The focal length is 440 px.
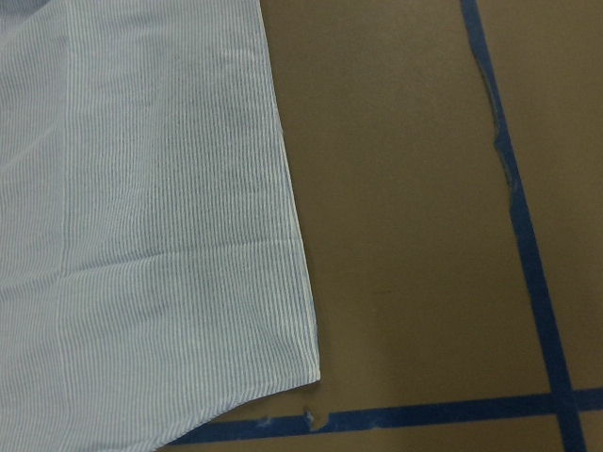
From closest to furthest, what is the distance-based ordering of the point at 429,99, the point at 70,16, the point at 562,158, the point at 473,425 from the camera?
1. the point at 473,425
2. the point at 562,158
3. the point at 429,99
4. the point at 70,16

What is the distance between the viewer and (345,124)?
10.77 inches

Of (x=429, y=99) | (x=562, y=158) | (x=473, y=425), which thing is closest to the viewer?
(x=473, y=425)

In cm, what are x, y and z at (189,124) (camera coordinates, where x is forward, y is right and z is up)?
(29.0, -7.5, 6.6)

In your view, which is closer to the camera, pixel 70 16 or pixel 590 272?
pixel 590 272

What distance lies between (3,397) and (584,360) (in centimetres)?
32.5

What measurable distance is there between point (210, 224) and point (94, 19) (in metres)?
0.191

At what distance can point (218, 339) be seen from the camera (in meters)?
0.249

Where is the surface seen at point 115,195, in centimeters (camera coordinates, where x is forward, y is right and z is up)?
(28.8, -12.4, 1.9)

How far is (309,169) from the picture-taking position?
0.271 m

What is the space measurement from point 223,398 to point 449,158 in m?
0.188

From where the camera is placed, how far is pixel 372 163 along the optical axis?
265 mm

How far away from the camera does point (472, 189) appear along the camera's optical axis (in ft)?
0.821

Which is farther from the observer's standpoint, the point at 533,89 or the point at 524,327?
the point at 533,89

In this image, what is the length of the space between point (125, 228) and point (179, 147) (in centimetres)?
6.2

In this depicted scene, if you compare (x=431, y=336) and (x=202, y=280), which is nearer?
(x=431, y=336)

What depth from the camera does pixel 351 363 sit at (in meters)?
0.238

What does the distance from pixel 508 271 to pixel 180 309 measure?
0.610 feet

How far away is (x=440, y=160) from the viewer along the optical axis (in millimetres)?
258

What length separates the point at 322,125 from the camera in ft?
0.905

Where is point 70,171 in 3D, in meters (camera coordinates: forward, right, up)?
(0.295, -0.157, 0.036)

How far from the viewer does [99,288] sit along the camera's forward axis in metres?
0.265

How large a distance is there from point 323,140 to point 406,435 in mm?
173
